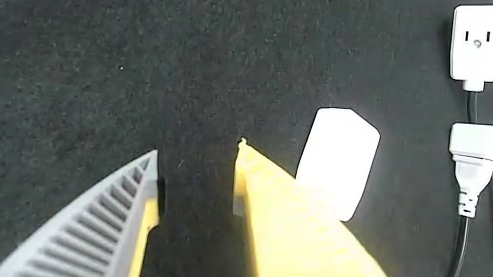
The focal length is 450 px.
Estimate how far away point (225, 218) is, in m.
0.196
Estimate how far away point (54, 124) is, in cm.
16.2
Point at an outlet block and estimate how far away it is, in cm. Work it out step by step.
Position in the image: (479, 50)
Opposite edges: (473, 90), (482, 5)
Apparent size = sqrt((482 - 473)**2 + (90 - 5)**2) = 85 px
Actual size ~ 5.5 cm
Distance = focal length * actual size / apparent size = 450 * 5.5 / 85 = 29.1 cm
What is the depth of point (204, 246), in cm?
18.9
